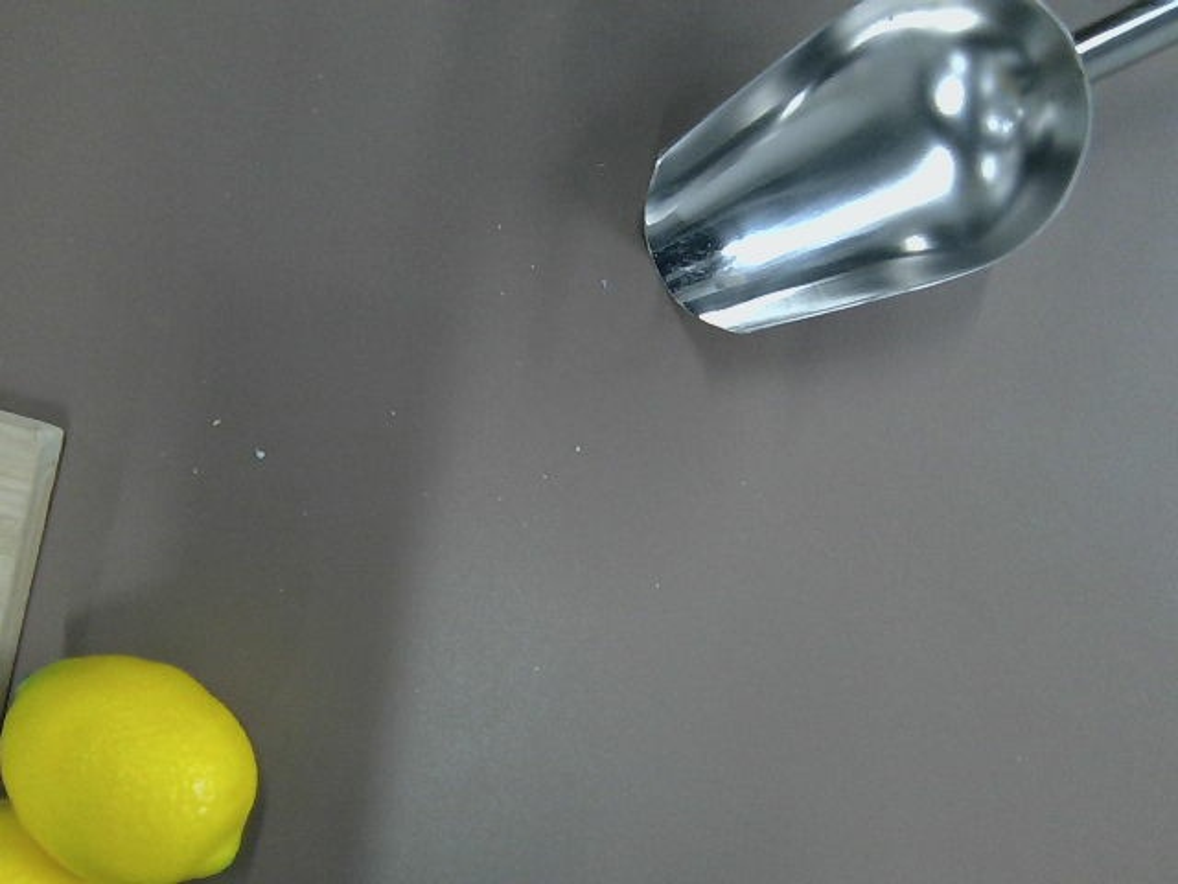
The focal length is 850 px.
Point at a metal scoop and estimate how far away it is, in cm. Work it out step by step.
Position in the image: (866, 166)
Opposite edges: (644, 209), (1090, 94)
Size in the image = √((1090 - 644)² + (209 - 94)²) = 461 px
Physical size ≈ 15.0 cm
Distance from the camera = focal length × physical size / size in the image = 850 × 15.0 / 461 = 27.7 cm
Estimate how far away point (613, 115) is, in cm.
31.6
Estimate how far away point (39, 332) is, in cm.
31.3
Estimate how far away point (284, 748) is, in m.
0.332
